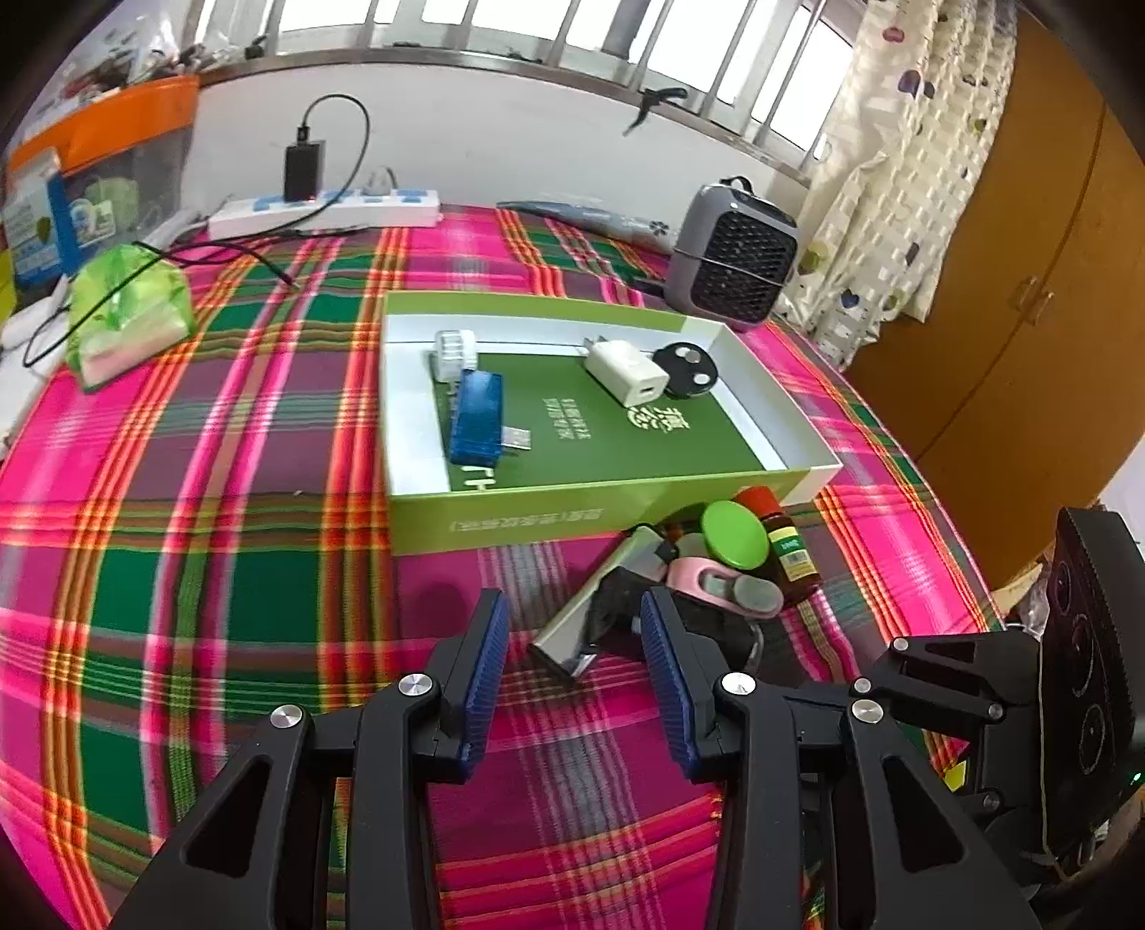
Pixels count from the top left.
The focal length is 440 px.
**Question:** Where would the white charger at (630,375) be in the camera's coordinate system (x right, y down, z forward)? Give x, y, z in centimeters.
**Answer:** [3.3, -6.2, 23.9]

